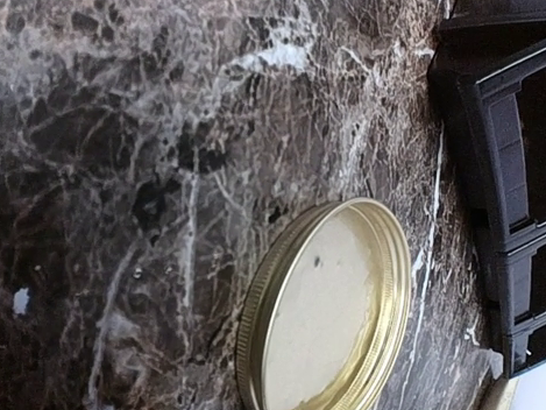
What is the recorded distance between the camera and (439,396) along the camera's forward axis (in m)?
0.249

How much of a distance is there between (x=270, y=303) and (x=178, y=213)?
0.110 ft

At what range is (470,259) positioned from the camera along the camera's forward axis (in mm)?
259

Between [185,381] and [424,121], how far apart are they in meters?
0.155

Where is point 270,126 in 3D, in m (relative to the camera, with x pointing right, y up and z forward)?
(-0.001, 0.021, 0.105)

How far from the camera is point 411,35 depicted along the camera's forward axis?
6.65 inches

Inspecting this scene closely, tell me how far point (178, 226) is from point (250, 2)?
2.42 inches

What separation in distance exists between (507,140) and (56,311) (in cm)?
18.7

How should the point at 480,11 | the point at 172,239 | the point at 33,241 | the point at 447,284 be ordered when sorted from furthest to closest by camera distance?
1. the point at 447,284
2. the point at 480,11
3. the point at 172,239
4. the point at 33,241

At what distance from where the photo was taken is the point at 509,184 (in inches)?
7.14

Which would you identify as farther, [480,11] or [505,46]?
[480,11]

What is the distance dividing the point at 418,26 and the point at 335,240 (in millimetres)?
121

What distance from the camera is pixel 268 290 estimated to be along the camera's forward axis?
0.101m

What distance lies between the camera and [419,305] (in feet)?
0.634

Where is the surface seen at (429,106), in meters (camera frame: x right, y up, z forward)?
(0.078, 0.049, 0.185)

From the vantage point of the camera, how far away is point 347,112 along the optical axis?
13.1cm

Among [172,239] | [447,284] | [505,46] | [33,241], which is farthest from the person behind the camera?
[447,284]

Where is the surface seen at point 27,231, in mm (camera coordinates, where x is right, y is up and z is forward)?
(-44, -4, 62)

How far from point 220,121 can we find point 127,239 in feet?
0.116

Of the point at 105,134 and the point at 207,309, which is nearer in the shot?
the point at 105,134

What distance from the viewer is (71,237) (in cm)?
6.8

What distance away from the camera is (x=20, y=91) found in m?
0.059

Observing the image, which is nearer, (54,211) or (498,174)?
(54,211)
